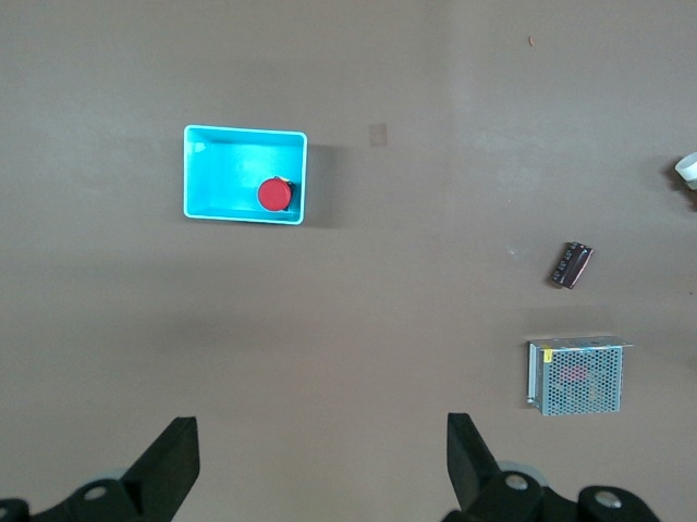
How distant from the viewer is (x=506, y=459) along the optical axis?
0.631 meters

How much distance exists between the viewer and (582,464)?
63.7 cm

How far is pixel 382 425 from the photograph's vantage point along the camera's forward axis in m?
0.624

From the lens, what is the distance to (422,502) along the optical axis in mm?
645

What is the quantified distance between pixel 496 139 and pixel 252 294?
39.3 cm

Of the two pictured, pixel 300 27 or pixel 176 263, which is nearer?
pixel 300 27

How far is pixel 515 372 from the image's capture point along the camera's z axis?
0.613 meters

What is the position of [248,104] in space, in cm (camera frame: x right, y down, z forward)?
(-13.5, -21.1, 55.1)

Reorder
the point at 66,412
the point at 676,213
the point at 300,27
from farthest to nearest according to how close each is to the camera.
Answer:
the point at 66,412, the point at 676,213, the point at 300,27

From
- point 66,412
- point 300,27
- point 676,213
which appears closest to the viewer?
point 300,27

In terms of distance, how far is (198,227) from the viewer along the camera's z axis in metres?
0.576

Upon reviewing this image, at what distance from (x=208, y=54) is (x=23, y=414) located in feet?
1.906

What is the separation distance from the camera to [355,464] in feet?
2.081

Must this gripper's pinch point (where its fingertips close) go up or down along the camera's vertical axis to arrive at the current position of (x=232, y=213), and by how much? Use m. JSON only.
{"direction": "up", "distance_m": 0.129}

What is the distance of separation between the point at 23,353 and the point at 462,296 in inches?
24.96

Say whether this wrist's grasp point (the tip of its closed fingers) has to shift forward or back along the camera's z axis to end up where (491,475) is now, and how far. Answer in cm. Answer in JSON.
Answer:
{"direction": "back", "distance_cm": 5.2}

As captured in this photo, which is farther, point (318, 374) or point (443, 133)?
point (318, 374)

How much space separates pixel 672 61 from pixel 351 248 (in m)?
0.484

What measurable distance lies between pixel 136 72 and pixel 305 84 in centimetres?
21.9

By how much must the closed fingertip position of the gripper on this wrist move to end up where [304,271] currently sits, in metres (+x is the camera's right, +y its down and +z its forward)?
(-0.056, -0.054, 0.423)

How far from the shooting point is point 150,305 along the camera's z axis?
59.3 cm

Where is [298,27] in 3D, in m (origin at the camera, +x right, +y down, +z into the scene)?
(-0.068, -0.305, 0.535)

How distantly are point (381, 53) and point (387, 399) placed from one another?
1.564 ft

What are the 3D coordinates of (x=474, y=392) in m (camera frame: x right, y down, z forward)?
(0.180, 0.186, 0.617)

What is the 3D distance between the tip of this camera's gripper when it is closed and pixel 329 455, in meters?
0.518

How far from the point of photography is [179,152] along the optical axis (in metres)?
0.560
